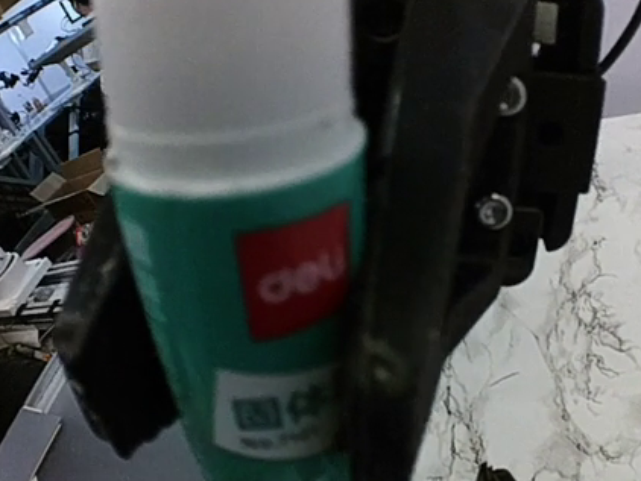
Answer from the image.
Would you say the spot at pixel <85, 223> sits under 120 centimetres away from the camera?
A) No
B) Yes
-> A
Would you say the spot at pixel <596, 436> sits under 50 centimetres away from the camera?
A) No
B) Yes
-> B
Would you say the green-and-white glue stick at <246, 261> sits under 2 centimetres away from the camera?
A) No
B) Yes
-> A
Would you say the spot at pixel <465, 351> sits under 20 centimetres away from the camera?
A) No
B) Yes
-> A
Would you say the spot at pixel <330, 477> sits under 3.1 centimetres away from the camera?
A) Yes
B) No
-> B
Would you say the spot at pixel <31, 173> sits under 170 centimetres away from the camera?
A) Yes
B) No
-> B
